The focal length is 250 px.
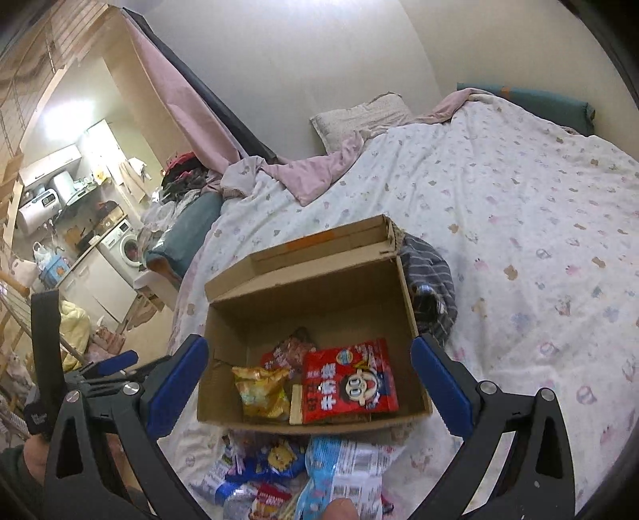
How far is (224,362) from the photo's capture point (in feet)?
1.129

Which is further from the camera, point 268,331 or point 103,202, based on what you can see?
point 103,202

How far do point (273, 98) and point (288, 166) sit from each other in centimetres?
79.8

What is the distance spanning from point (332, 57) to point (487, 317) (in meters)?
1.695

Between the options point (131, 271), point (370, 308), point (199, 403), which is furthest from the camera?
point (131, 271)

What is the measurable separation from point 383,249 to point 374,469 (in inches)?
10.73

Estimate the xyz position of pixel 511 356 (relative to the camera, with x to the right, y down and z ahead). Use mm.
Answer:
(257, 114, 218)

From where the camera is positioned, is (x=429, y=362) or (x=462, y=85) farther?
(x=462, y=85)

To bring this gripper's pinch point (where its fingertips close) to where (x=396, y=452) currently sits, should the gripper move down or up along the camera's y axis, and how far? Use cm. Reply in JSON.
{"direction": "down", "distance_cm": 15.9}

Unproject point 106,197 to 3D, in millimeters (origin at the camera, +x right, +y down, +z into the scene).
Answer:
(-2513, -857, 2178)

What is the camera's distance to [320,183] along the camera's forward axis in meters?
0.842

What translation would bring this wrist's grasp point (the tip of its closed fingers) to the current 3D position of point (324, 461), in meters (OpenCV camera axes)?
(0.014, 0.156, 0.056)

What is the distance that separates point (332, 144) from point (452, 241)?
117.7cm

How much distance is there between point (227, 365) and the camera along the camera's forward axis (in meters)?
0.347

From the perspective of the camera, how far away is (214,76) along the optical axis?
1.187 meters

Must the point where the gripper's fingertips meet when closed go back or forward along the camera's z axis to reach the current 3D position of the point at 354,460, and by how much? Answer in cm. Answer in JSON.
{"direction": "forward", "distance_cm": 5.7}

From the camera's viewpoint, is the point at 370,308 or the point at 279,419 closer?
the point at 279,419

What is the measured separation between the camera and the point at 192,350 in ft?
0.301

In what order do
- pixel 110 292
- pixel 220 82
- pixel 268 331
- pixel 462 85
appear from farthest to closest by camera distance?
pixel 110 292
pixel 220 82
pixel 462 85
pixel 268 331

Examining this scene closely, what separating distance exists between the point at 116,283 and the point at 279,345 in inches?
104.94

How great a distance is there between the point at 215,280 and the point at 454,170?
638 mm

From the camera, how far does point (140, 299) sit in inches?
90.48

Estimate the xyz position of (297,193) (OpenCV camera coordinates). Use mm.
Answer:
(-43, -260, 846)

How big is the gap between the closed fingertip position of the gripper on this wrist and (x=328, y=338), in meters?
0.241

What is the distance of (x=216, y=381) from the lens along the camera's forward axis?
312 millimetres

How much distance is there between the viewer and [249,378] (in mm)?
313

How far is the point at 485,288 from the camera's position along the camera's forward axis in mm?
291
